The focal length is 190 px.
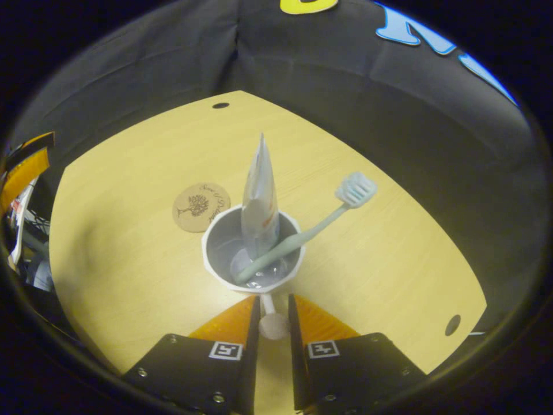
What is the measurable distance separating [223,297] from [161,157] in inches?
13.57

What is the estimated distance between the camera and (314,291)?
7.82 inches

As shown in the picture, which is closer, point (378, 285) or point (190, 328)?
point (190, 328)

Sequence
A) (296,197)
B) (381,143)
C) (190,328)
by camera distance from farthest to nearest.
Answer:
(381,143) > (296,197) > (190,328)

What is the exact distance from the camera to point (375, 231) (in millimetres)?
250

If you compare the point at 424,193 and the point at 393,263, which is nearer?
the point at 393,263

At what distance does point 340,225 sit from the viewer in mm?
259

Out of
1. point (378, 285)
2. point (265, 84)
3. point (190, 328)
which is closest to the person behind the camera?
point (190, 328)

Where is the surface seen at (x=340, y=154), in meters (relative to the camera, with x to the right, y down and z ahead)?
(0.130, -0.126, 0.362)

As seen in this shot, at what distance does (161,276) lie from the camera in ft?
0.67

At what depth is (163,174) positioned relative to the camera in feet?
1.04

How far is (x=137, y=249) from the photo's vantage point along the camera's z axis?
226 mm

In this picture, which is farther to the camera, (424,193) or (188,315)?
(424,193)

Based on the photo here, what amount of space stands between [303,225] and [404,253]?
0.16 meters

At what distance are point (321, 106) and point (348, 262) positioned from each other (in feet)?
1.52

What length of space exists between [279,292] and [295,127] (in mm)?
400

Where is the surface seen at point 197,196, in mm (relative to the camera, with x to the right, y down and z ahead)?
(-126, -23, 289)

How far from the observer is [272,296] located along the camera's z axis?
195 mm

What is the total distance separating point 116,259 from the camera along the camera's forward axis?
0.691ft

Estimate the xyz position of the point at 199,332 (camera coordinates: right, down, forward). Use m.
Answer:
(-0.044, 0.080, 0.078)

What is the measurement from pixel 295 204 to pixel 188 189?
179mm

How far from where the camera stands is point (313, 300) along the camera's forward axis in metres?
0.19

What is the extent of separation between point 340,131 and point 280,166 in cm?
24.7
